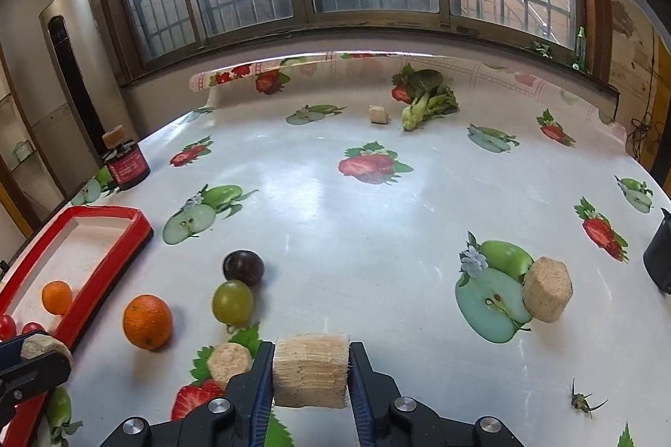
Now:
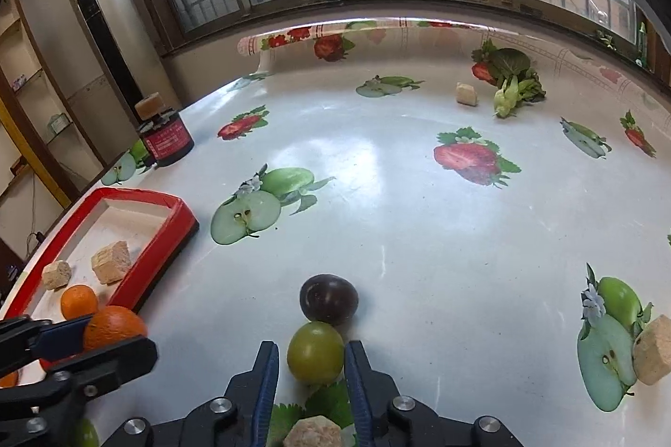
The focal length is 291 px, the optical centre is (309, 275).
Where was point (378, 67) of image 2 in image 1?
[310, 96]
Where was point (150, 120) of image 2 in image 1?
[114, 149]
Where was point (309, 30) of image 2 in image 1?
[250, 67]
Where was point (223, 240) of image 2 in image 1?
[172, 241]
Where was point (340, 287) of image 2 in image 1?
[249, 256]
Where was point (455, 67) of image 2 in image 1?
[377, 91]
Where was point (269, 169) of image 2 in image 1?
[209, 188]
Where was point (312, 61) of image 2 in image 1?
[253, 94]
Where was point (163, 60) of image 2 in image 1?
[122, 90]
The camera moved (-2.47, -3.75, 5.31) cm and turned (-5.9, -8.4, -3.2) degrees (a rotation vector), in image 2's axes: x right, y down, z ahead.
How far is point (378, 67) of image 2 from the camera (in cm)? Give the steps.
Match in image 1: (310, 96)
Lens distortion: too large to triangulate
Depth by eye ~ 35.3 cm
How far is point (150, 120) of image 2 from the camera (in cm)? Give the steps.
Match in image 1: (114, 149)
Lens distortion: too large to triangulate
Depth by eye ~ 27.4 cm
